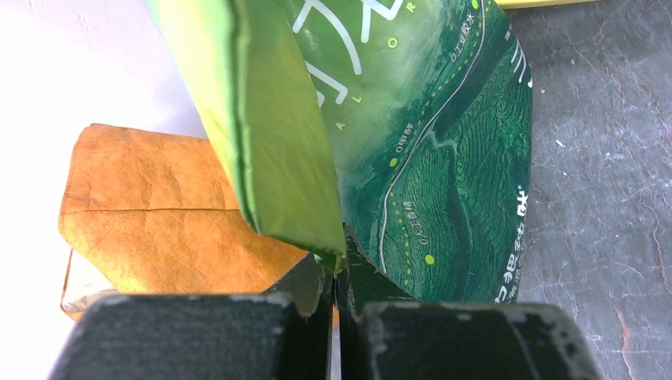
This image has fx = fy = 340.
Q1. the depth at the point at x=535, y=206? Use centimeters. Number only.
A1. 27.4

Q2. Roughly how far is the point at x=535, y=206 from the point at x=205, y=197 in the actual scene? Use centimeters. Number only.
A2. 28.8

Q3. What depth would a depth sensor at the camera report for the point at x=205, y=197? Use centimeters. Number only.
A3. 32.1

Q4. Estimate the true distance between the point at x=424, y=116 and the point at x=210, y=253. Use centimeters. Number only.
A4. 21.6

